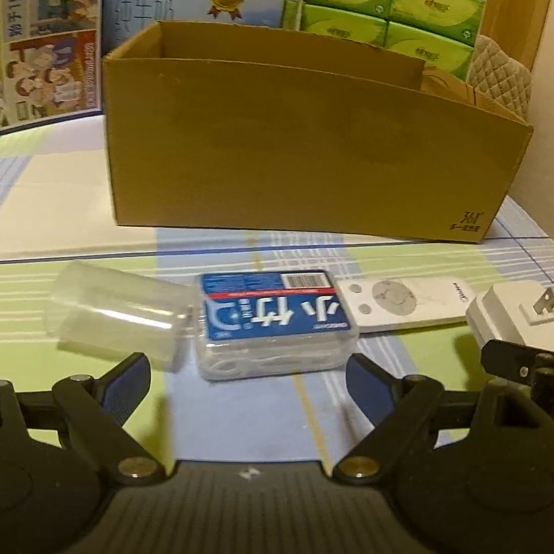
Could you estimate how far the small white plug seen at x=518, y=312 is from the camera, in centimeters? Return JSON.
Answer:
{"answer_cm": 16.5}
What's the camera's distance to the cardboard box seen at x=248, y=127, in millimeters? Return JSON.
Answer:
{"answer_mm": 226}
